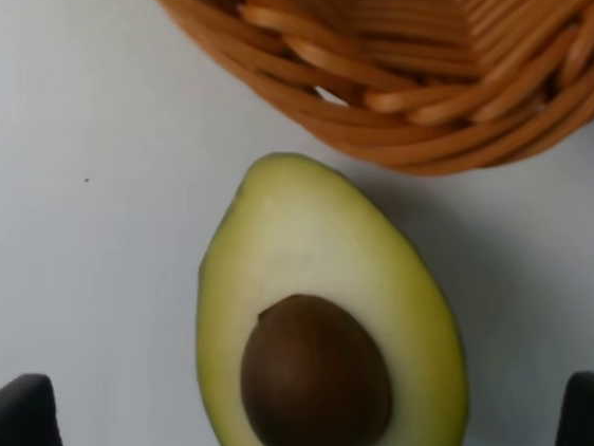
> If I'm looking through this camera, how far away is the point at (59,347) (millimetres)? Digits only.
195
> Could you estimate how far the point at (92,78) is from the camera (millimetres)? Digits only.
173
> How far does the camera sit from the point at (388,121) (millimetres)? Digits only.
104
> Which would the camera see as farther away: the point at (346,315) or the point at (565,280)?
point at (565,280)
